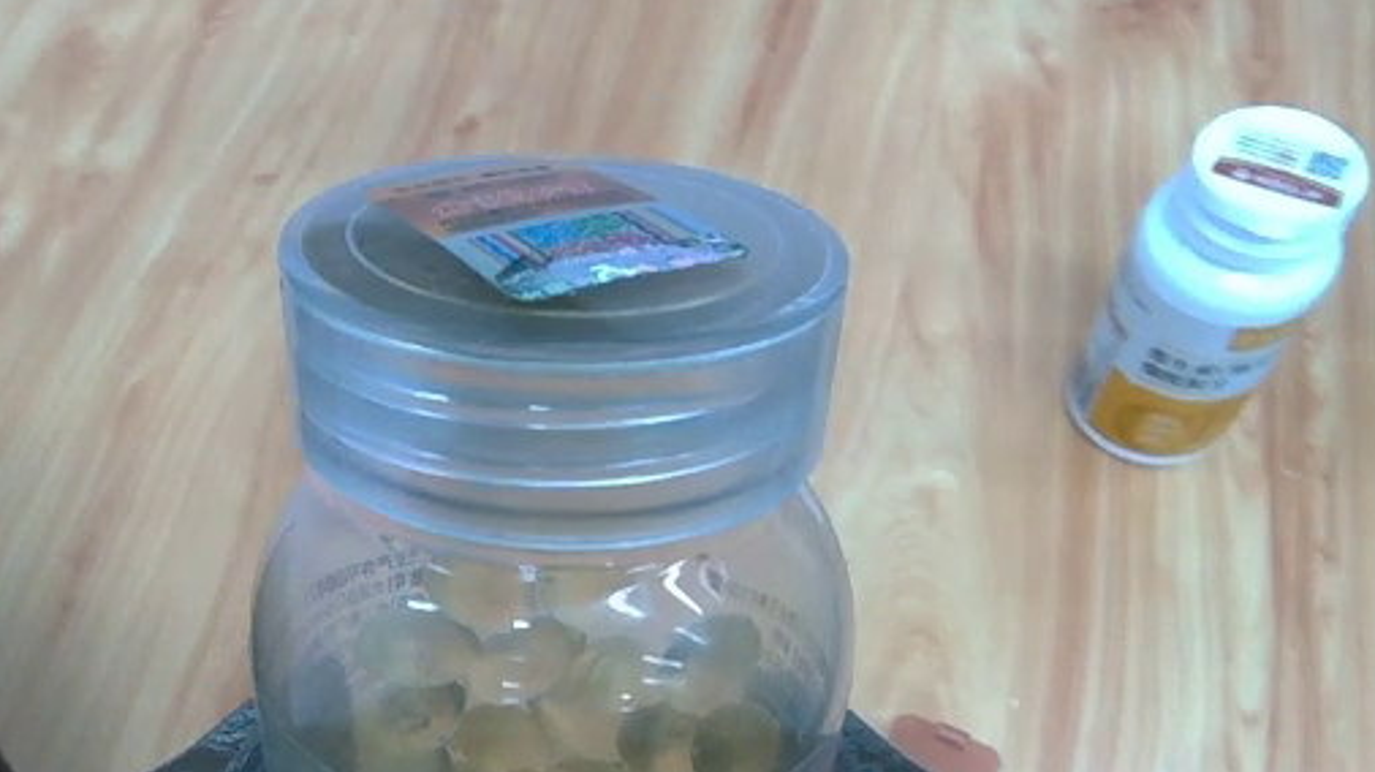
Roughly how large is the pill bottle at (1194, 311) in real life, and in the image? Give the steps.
Actual span: about 11.0 cm
Edge pixels: (1103, 449), (1323, 119)
Apparent span = sqrt((1323 - 1103)^2 + (449 - 119)^2) = 397 px
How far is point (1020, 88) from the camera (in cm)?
45.0
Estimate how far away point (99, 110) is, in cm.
50.6
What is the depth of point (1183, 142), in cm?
42.9
